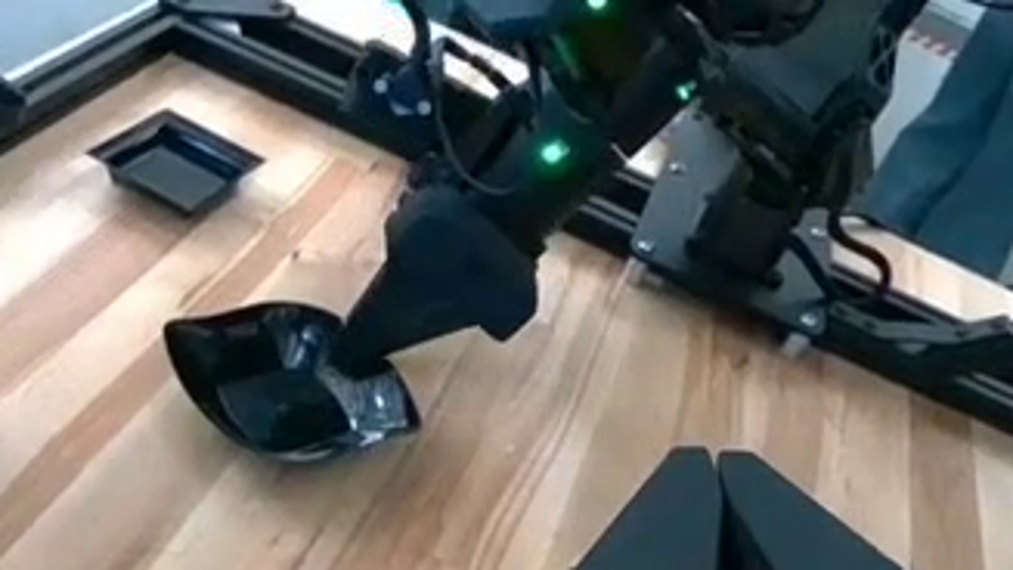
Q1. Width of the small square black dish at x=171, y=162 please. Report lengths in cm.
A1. 6.4

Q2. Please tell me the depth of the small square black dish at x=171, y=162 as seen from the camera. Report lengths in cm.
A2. 52.1

